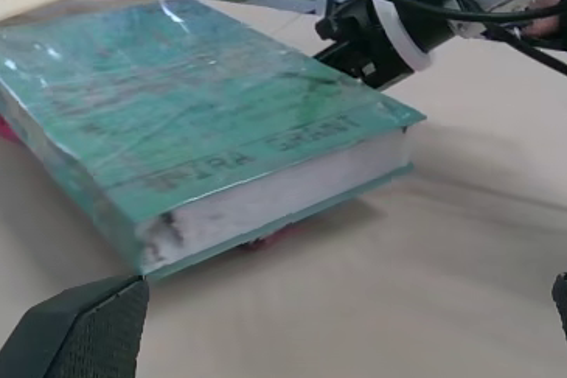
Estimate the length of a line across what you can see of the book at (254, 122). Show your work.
Real span ≈ 18.7 cm
Opposite edges: (38, 157), (393, 101)
Span in the image = √((393 - 38)² + (157 - 101)²) = 359 px
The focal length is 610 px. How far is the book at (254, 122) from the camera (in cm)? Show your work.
Distance = focal length × real span / span in the image = 610 × 18.7 / 359 = 31.8 cm
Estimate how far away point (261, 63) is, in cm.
36.8
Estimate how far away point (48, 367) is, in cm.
6.7
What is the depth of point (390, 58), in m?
0.377
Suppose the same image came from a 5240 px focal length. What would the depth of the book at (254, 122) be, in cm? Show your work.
Distance = focal length × real span / span in the image = 5240 × 18.7 / 359 = 272.9 cm
